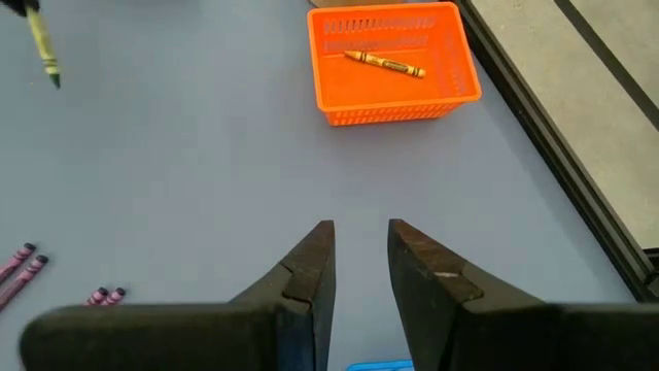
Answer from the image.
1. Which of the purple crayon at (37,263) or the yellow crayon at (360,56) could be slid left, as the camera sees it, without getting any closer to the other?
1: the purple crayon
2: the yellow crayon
1
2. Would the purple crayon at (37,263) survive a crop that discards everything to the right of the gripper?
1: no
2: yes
2
